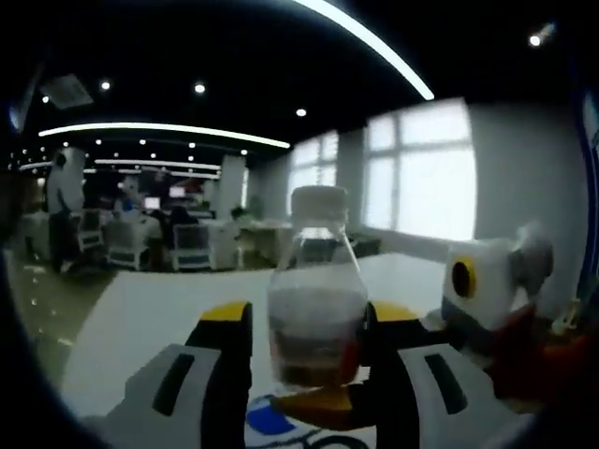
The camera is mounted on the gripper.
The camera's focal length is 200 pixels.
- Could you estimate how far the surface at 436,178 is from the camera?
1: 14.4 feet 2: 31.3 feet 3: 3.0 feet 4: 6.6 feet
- 4
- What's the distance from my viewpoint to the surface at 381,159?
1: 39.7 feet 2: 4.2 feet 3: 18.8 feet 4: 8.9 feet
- 4
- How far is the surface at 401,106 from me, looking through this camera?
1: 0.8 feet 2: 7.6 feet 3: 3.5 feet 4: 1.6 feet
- 2
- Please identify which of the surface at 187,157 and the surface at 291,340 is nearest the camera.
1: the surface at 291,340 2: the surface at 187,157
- 1
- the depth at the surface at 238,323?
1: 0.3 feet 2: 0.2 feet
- 1
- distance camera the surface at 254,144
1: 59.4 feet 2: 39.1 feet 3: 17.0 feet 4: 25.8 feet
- 3
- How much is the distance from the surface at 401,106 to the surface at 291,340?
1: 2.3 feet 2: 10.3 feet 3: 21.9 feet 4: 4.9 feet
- 2
